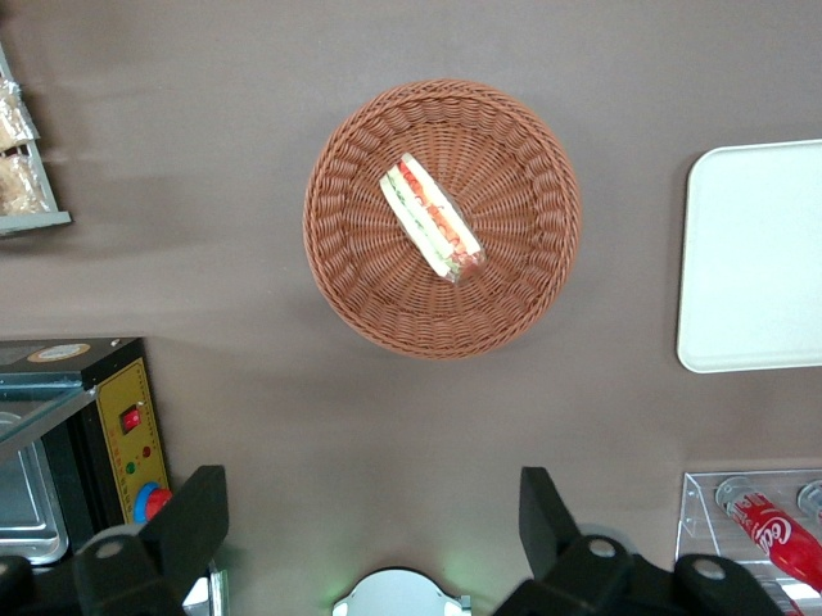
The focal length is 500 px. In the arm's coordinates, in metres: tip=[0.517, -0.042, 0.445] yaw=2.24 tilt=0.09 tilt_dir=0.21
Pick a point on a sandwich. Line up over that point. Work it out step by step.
Sandwich: pixel (430, 218)
Going straight down, the gripper lands at: (416, 269)
Error right in the image ≈ 0.017 m
Error up in the image ≈ 0.064 m
Image right, in the arm's axes = (cos(yaw), sin(yaw)) = (cos(2.24), sin(2.24)) = (-0.620, 0.784)
Image up, in the arm's axes = (-sin(yaw), cos(yaw)) = (-0.784, -0.620)
Move = error right * image right + error up * image up = 0.017 * (-0.620, 0.784) + 0.064 * (-0.784, -0.620) = (-0.061, -0.026) m
New position = tip + move = (0.517, -0.042) + (-0.061, -0.026) = (0.456, -0.068) m
Length of the move = sqrt((-0.061)^2 + (-0.026)^2) = 0.066 m
Lined up before moving (within 0.02 m)? 0.066 >= 0.02, so no
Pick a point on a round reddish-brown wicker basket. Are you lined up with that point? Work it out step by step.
Round reddish-brown wicker basket: pixel (348, 257)
Going straight down, the gripper lands at: (416, 269)
Error right in the image ≈ -0.078 m
Error up in the image ≈ 0.016 m
Image right, in the arm's axes = (cos(yaw), sin(yaw)) = (cos(2.24), sin(2.24)) = (-0.620, 0.784)
Image up, in the arm's axes = (-sin(yaw), cos(yaw)) = (-0.784, -0.620)
Move = error right * image right + error up * image up = -0.078 * (-0.620, 0.784) + 0.016 * (-0.784, -0.620) = (0.036, -0.071) m
New position = tip + move = (0.517, -0.042) + (0.036, -0.071) = (0.553, -0.113) m
Length of the move = sqrt(0.036^2 + (-0.071)^2) = 0.080 m
Lined up (within 0.02 m)? 0.080 >= 0.02, so no
